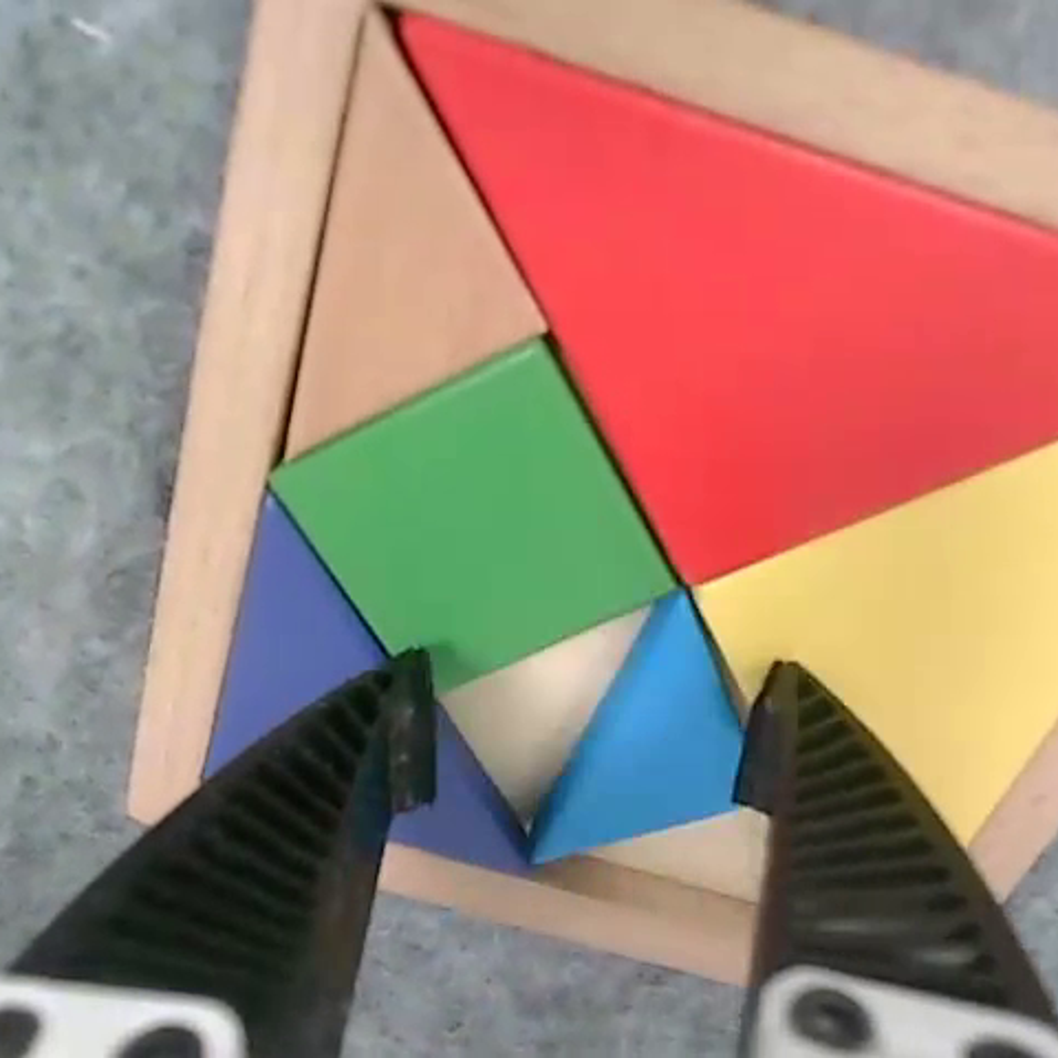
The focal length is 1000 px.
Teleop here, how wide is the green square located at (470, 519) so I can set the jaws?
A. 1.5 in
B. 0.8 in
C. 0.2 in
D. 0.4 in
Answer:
A
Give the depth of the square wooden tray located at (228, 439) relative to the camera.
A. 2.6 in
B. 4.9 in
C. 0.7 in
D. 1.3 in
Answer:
B
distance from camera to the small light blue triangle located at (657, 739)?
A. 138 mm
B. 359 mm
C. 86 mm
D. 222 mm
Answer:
A
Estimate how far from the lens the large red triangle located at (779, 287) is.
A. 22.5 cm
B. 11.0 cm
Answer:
B
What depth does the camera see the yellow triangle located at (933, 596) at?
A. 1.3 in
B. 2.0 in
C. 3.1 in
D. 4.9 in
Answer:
D
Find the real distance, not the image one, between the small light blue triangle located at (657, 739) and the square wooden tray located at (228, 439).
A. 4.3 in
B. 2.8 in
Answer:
B
